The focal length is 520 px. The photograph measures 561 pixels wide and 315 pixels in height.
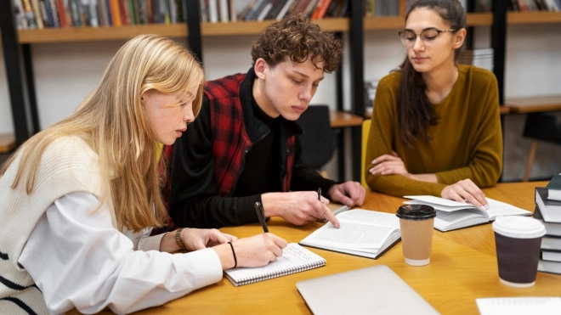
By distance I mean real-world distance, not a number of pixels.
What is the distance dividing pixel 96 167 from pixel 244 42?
2.62 meters

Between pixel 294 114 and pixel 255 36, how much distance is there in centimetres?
197

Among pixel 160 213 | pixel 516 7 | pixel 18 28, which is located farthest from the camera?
pixel 516 7

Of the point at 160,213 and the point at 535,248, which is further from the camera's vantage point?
the point at 160,213

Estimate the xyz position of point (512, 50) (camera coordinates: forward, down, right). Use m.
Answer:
(3.92, -0.80, 1.73)

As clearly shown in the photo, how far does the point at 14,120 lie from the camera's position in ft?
9.96

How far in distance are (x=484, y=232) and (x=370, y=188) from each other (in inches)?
22.2

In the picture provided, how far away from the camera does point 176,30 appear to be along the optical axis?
308 centimetres

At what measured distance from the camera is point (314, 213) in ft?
4.75

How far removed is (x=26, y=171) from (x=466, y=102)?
5.10ft

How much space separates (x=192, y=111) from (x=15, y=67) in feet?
6.99

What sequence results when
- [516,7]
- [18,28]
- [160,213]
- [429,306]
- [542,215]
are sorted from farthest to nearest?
[516,7], [18,28], [160,213], [542,215], [429,306]

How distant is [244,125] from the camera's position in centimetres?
170

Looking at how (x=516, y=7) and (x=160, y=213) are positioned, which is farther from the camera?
(x=516, y=7)

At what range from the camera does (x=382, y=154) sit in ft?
6.46

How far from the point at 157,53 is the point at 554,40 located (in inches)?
146

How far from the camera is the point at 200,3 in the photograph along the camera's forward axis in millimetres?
3100

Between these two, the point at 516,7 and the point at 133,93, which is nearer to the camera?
the point at 133,93

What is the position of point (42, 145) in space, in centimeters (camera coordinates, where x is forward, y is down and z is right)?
(106, -2, -48)

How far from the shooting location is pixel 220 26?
3.13 meters

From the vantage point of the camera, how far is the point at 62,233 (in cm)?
96

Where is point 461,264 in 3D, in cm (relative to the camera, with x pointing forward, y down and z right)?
(116, 24, 40)

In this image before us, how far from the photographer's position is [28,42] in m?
3.18
